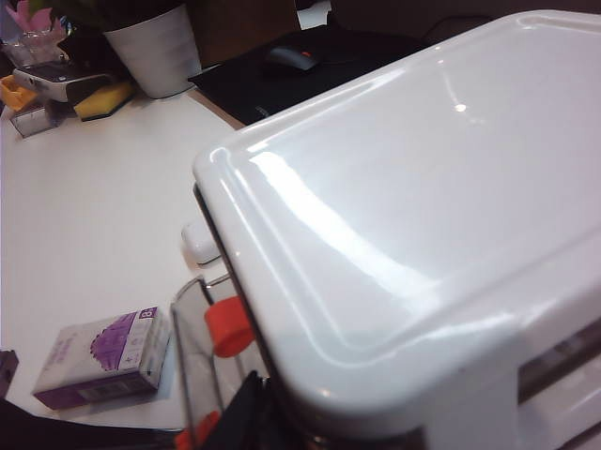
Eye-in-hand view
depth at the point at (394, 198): 111 mm
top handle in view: no
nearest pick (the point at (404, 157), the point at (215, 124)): the point at (404, 157)
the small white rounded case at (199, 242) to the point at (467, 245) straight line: 300 mm
